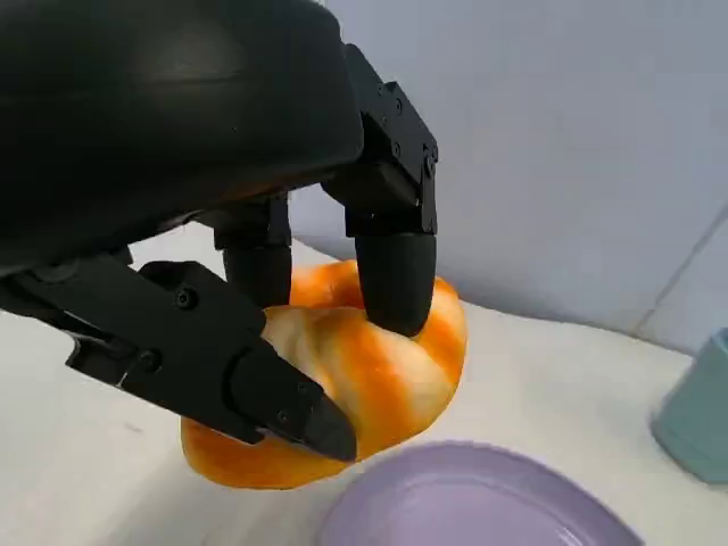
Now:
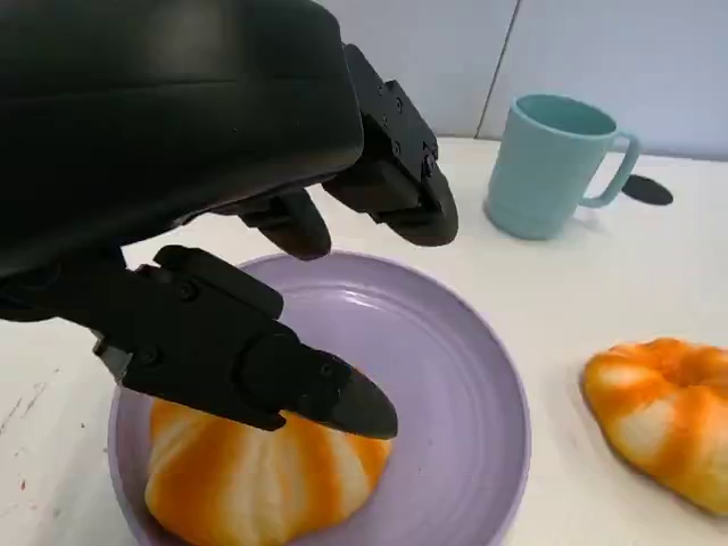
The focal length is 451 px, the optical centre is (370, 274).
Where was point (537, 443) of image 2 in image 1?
out of view
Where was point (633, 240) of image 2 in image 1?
out of view
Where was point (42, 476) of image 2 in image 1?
out of view
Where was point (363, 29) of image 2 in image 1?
[551, 220]
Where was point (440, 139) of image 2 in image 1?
[596, 330]
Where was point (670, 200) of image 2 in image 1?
out of view
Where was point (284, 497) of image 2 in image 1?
out of view
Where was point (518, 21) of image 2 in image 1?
[709, 244]
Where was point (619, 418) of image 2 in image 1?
out of view
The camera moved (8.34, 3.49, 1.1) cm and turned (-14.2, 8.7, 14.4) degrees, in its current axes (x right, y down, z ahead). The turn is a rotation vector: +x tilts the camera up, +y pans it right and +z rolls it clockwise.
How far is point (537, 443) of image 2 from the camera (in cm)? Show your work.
In image 1: out of view, so can't triangulate
Depth ≈ 24.5 cm
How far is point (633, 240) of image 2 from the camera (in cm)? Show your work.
In image 1: out of view, so can't triangulate
Depth ≈ 39.8 cm
